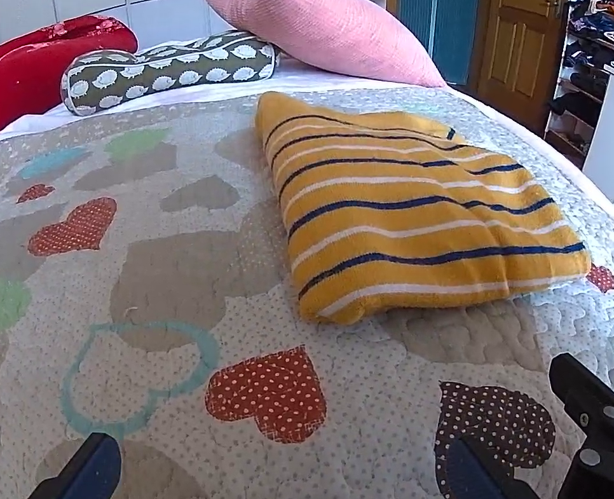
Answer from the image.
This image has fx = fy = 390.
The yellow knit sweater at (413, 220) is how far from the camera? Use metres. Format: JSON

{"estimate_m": 0.242}

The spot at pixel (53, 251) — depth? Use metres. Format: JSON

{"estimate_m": 0.291}

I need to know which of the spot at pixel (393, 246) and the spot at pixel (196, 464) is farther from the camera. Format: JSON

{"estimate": "spot at pixel (393, 246)"}

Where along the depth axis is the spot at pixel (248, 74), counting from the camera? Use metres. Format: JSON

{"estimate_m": 0.706}

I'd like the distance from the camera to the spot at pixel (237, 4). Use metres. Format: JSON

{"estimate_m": 0.664}

